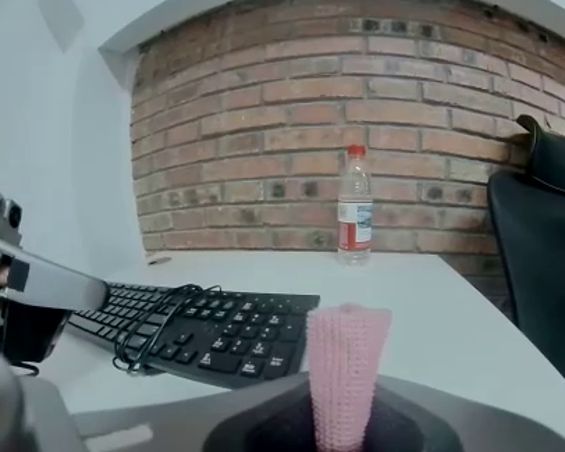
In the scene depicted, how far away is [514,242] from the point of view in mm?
216

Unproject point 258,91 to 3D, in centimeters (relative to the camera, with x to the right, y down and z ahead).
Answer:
(-7.2, -33.0, 50.6)

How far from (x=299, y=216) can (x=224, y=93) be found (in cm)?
37.6

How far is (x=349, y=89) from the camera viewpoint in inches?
17.23

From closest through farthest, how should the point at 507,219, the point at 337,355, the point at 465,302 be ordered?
the point at 337,355
the point at 465,302
the point at 507,219

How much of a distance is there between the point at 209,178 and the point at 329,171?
1.026 feet

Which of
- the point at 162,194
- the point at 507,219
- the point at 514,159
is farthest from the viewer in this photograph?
the point at 162,194

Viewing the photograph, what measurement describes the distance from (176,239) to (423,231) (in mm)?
691

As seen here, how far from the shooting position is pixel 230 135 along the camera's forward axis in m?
0.544

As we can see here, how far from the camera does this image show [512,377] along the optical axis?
7.4cm

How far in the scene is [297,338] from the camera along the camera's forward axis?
157 mm

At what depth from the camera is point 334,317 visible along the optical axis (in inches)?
2.57

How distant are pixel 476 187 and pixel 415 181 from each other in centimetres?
15.7

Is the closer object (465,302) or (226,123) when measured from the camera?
(465,302)

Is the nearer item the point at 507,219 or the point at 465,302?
the point at 465,302

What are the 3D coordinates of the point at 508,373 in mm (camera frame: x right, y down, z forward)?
(182, 118, 80)

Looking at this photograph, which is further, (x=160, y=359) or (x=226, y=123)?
(x=226, y=123)

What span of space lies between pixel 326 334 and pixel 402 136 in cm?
48.9

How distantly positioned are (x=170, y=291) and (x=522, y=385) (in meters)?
0.399

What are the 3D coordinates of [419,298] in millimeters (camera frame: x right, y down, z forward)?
(185, 95, 233)

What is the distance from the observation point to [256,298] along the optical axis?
239mm

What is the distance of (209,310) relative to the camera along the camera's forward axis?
220 millimetres

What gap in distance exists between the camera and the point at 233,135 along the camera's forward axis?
541 millimetres
